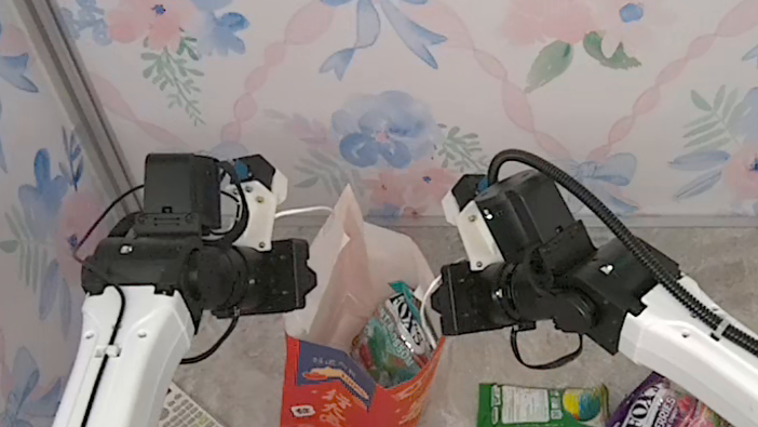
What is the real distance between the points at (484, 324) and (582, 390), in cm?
31.5
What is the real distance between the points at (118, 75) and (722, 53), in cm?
79.9
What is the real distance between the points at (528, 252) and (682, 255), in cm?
60.0
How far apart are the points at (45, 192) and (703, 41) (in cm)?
86.3
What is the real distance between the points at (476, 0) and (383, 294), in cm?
38.7
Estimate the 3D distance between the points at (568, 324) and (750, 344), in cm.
13.5
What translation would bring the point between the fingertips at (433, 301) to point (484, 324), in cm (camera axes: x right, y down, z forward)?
5.2, 2.3, -8.9
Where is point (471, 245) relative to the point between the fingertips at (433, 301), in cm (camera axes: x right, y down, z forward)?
4.0, -5.1, -8.7
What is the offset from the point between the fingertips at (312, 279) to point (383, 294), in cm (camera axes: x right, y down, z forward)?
6.3, 1.4, 9.9
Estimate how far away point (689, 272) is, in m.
1.178
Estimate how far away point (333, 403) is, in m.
0.895
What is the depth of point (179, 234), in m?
0.632
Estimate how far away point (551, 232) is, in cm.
64.2
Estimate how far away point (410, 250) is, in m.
0.850
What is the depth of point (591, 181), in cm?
121.8
